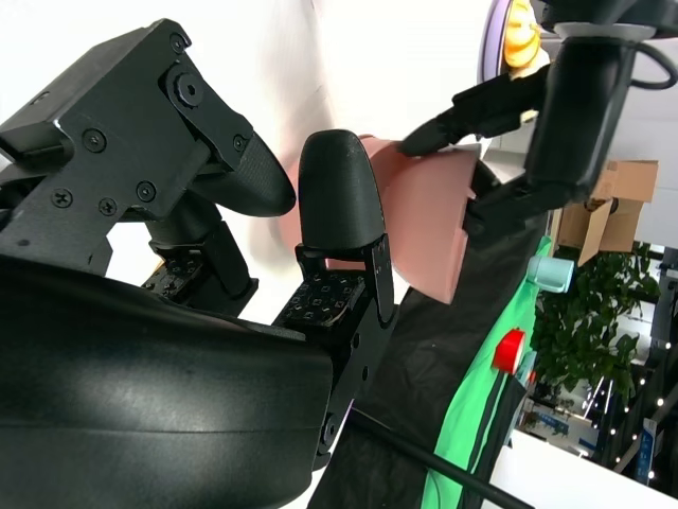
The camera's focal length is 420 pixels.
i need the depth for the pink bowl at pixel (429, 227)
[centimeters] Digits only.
30.3
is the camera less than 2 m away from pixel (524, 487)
yes
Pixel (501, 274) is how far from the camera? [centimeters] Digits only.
95.1
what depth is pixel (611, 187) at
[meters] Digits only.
1.751
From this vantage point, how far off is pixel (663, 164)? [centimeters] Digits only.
182.0
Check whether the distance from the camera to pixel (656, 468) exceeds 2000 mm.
yes
